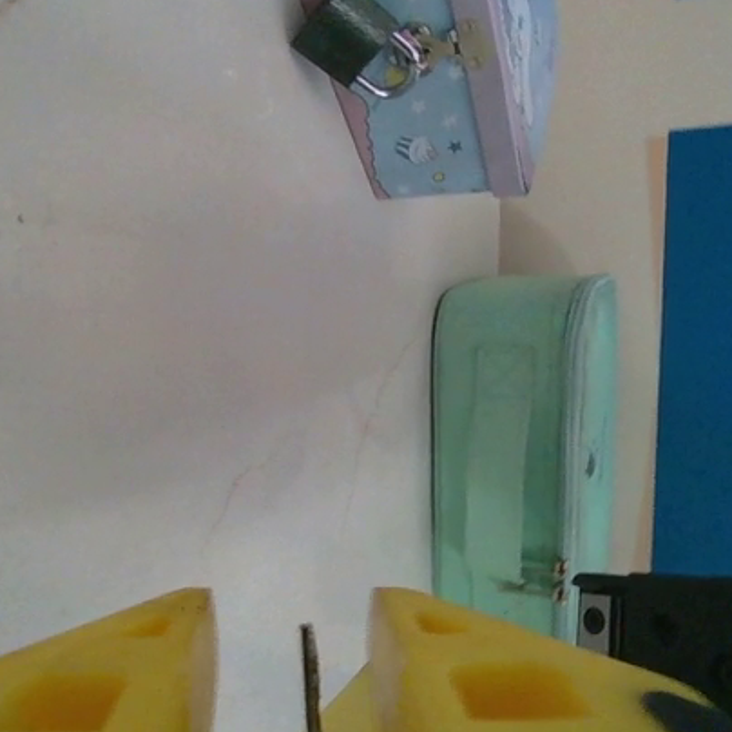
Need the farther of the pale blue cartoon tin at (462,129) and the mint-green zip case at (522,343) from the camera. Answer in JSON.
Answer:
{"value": "mint-green zip case"}
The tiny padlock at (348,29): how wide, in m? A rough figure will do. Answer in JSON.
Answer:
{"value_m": 0.03}
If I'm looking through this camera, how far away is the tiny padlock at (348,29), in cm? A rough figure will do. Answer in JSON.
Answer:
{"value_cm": 28}
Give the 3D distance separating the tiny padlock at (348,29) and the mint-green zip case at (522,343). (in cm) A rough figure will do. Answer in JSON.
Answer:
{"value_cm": 23}
